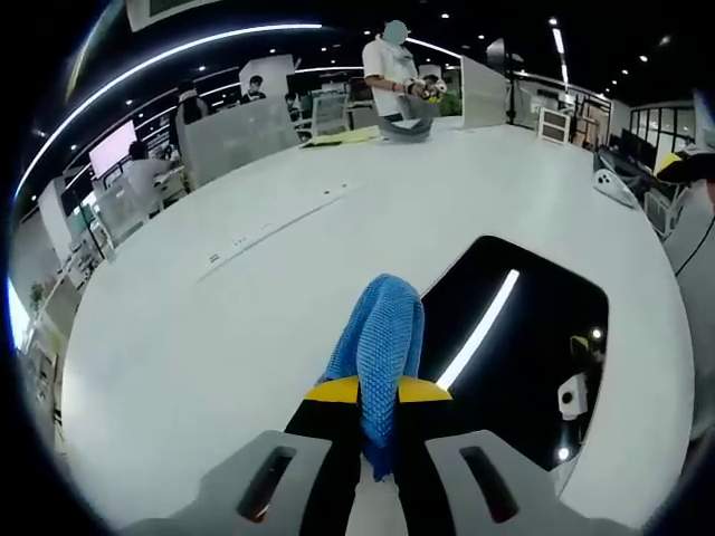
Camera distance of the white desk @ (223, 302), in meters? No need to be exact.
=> 0.20 m
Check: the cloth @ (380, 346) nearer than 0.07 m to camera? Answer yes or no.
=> No
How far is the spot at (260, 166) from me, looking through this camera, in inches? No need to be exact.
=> 24 in
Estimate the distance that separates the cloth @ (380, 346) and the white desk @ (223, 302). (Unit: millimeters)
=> 177 mm
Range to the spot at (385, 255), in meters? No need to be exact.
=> 0.23 m
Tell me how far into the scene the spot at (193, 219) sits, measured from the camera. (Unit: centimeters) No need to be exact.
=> 39 cm
